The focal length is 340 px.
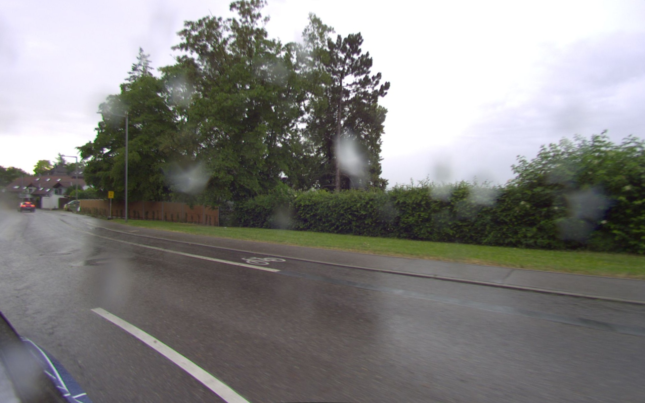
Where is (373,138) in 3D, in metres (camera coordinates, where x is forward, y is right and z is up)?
(40.62, 6.79, 7.25)

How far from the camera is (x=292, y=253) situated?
11071mm

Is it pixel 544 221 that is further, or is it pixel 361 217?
pixel 361 217

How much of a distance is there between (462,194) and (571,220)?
364 centimetres

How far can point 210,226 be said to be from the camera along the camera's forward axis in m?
30.2

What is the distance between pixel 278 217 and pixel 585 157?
1435 cm

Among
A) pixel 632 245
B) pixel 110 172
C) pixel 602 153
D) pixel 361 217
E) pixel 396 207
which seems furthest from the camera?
pixel 110 172

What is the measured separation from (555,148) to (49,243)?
21931mm

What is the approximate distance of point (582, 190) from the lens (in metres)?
10.6

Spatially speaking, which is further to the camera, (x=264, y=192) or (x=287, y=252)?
(x=264, y=192)

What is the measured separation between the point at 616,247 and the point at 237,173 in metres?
18.6

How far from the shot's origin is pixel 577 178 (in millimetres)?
10522

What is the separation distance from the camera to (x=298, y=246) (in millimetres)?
12185

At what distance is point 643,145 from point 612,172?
1077 millimetres

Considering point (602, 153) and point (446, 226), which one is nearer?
point (602, 153)

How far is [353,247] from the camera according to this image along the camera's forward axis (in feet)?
38.1

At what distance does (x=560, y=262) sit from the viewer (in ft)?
26.9

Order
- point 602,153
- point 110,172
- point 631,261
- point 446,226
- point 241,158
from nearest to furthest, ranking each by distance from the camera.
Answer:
point 631,261 < point 602,153 < point 446,226 < point 241,158 < point 110,172

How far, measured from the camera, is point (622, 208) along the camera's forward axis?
9.92 metres

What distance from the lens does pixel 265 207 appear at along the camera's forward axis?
20.2 m

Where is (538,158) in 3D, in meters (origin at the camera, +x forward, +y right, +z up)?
(12.13, 7.98, 1.49)

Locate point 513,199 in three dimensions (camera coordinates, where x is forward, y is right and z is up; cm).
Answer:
(1213, 708, 3)

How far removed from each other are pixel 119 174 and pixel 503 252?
103ft
